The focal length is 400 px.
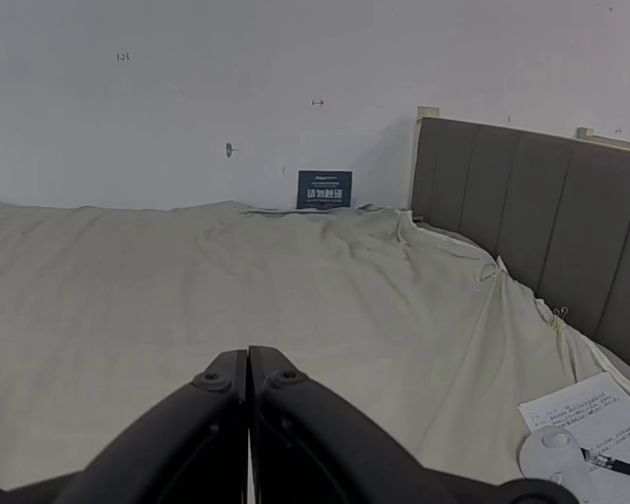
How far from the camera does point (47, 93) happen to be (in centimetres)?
97.0

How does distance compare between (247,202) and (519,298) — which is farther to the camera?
(247,202)

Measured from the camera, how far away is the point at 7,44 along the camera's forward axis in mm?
873

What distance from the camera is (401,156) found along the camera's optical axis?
1287 mm

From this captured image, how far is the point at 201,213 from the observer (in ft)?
3.58

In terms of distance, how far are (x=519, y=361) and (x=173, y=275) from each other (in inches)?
23.55

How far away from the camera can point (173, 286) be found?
2.192 feet

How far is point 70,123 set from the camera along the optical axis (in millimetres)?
1024

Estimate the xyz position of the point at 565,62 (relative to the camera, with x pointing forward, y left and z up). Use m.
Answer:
(1.293, -1.048, 0.699)

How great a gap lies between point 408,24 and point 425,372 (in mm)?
1092

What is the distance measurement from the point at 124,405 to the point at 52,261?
44.2 centimetres

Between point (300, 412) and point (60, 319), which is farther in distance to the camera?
point (60, 319)

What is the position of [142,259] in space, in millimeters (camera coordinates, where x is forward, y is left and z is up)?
(759, 348, -24)

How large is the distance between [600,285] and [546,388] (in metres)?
0.18

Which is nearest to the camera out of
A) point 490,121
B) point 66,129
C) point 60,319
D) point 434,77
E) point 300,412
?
point 300,412

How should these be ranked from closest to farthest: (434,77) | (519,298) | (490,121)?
(519,298), (434,77), (490,121)

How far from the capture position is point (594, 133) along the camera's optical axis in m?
1.44

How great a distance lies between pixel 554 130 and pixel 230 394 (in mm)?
1712

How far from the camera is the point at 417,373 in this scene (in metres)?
0.51

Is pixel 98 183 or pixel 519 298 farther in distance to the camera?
pixel 98 183

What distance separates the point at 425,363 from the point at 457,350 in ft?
0.19

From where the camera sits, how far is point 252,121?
1.15 metres

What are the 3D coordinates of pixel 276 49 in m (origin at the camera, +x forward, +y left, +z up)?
(1.080, 0.105, 0.602)
